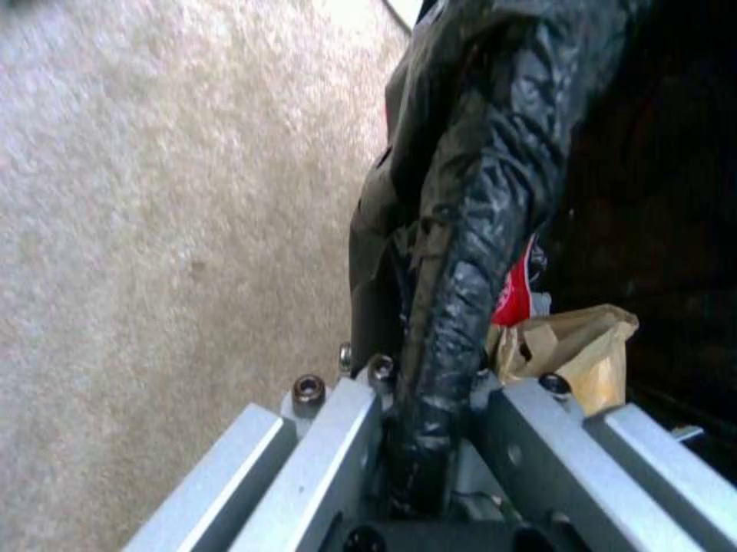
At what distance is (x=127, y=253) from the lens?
293mm

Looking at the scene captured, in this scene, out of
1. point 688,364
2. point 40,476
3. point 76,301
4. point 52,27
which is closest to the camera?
point 688,364

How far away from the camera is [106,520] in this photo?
247 mm

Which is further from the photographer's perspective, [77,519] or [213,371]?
[213,371]

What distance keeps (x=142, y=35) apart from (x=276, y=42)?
0.441 feet

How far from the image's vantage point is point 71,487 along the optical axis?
0.241 metres

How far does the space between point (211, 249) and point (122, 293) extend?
0.072 m

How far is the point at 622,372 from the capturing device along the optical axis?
0.212m

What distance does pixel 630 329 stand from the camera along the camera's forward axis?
0.207m

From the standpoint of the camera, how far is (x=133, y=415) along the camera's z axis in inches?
10.60

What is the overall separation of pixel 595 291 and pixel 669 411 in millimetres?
63

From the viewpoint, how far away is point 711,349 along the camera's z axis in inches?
7.61

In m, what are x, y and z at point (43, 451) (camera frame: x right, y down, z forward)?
(-0.209, 0.086, 0.239)

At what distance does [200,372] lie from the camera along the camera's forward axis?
300 mm

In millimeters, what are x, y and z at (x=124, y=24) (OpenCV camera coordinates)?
(-219, -169, 334)

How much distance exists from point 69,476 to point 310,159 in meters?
0.286

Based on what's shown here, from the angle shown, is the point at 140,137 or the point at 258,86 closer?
the point at 140,137
